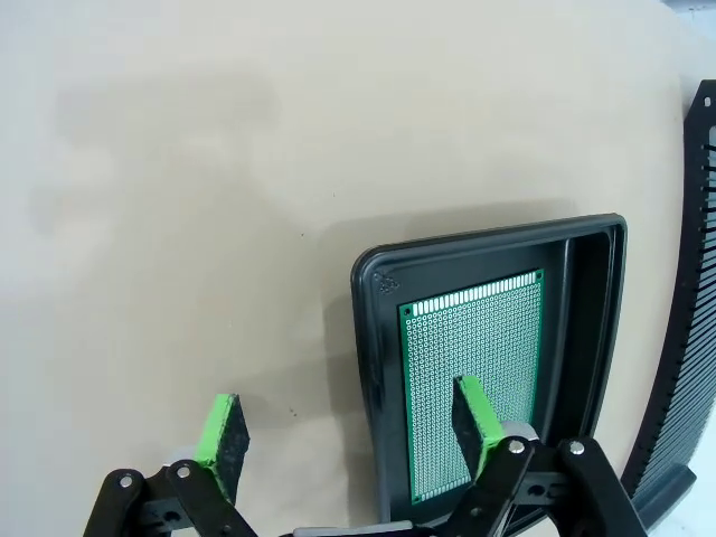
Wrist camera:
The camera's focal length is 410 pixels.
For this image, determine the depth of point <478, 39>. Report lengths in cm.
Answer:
Seen from the camera, point <478, 39> lies at a depth of 13.9 cm.
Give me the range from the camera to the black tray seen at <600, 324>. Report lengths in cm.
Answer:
The estimated depth of the black tray seen at <600, 324> from the camera is 16.9 cm.
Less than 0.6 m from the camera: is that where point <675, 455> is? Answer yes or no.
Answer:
Yes.
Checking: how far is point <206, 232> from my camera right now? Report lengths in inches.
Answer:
The camera sees point <206, 232> at a depth of 4.8 in.
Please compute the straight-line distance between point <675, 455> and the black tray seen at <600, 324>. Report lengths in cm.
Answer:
A straight line from point <675, 455> to the black tray seen at <600, 324> would be 31.9 cm long.
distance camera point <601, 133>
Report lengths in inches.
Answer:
The distance from the camera to point <601, 133> is 6.9 in.
